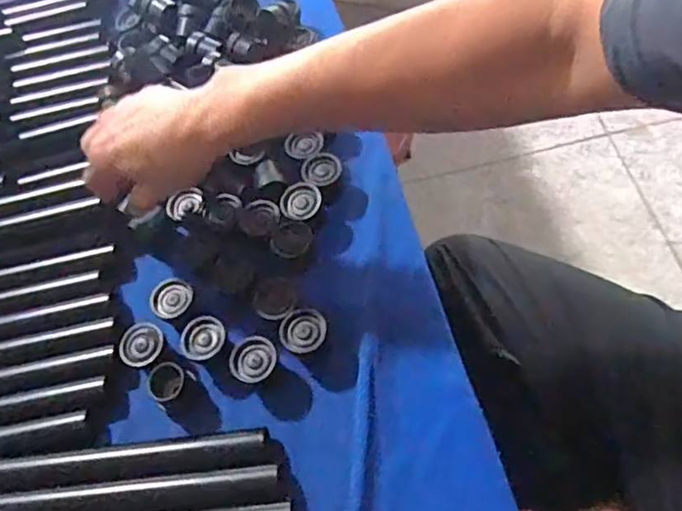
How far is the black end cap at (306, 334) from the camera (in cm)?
47.0
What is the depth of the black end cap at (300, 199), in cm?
53.1
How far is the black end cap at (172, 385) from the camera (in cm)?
47.2
